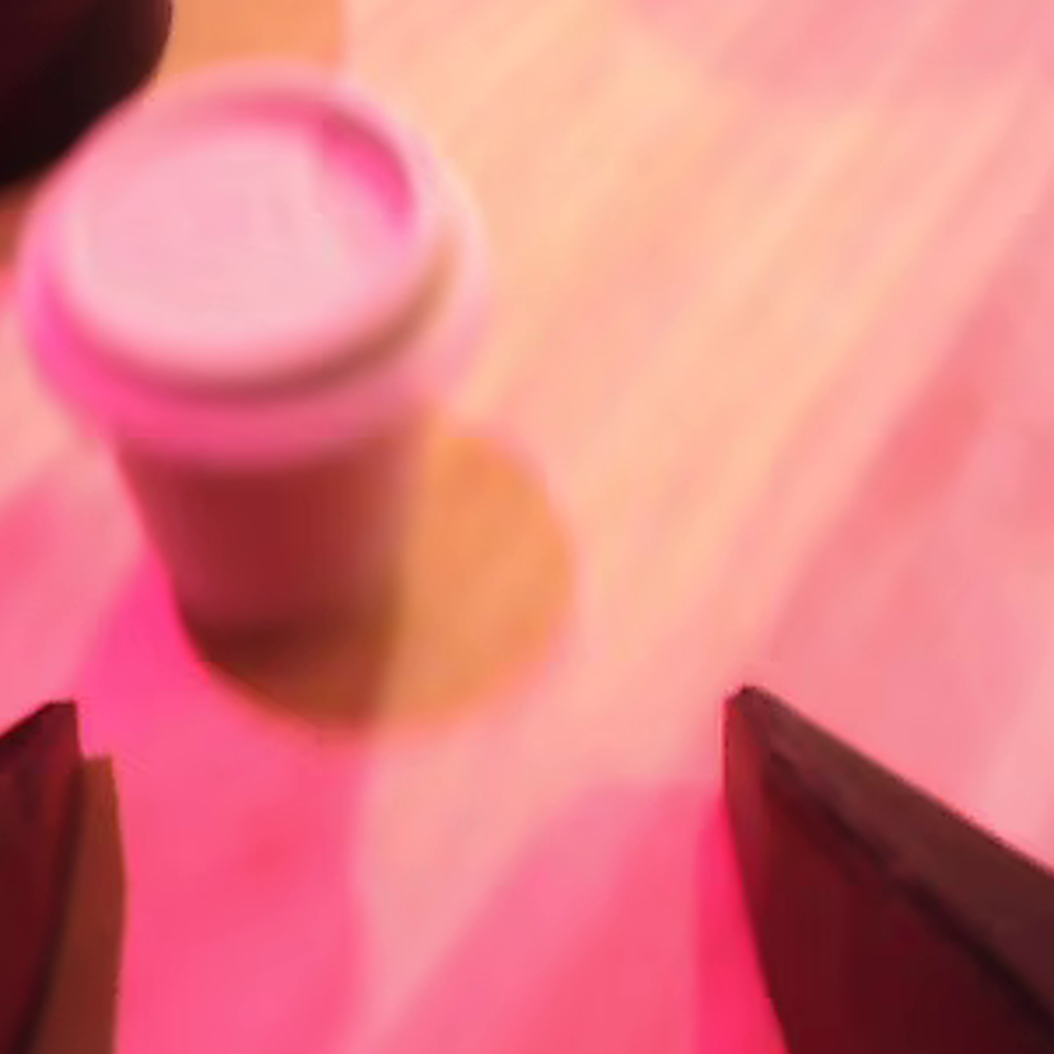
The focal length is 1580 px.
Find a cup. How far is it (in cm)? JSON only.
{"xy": [257, 257], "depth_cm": 11.6}
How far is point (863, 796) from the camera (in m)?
0.10
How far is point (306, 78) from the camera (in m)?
0.20
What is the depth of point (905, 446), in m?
0.16
